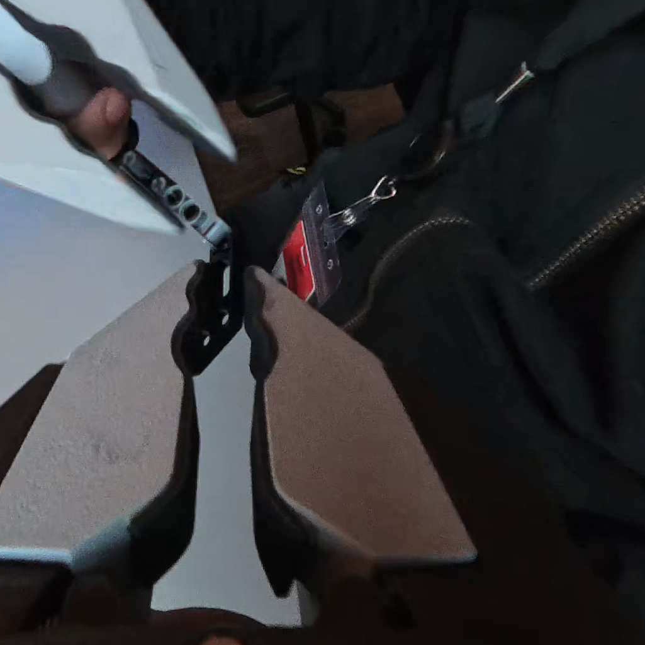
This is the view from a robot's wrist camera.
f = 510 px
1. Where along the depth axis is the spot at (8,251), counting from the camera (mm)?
I'd estimate 314 mm.
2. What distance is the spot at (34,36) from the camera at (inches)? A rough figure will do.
Its depth is about 6 in.
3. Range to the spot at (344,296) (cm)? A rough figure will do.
It's 25 cm away.
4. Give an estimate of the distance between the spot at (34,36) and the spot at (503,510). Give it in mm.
My estimate is 192 mm.
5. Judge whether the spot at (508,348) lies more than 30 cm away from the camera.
No
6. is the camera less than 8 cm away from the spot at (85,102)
No
